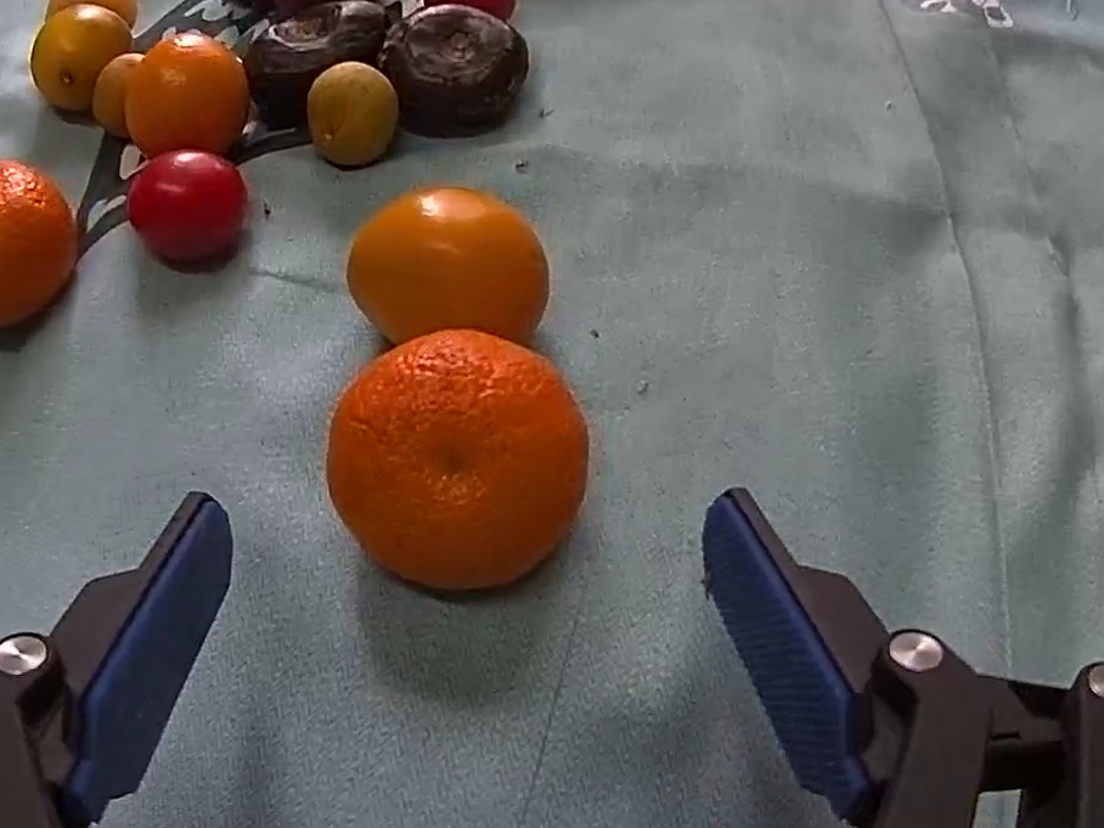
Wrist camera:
Making a two-panel strip of the red fruit at (185, 201) and the small orange fruit at (455, 465) arranged as they are in the photo, which panel goes on the right, the small orange fruit at (455, 465) or the red fruit at (185, 201)? Answer in JSON. Answer: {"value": "the small orange fruit"}
From the camera's viewpoint, should the red fruit at (185, 201) be moved left or right to close the sideways gap to the small orange fruit at (455, 465)? Answer in JSON. Answer: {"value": "right"}
With focus locked on the red fruit at (185, 201), does the small orange fruit at (455, 465) sit behind the focus or in front of the focus? Answer in JSON. Answer: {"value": "in front of the focus"}
If the image is revealed gradually from the bottom up, which of the small orange fruit at (455, 465) or the red fruit at (185, 201) appears first? Answer in JSON. Answer: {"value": "the small orange fruit"}
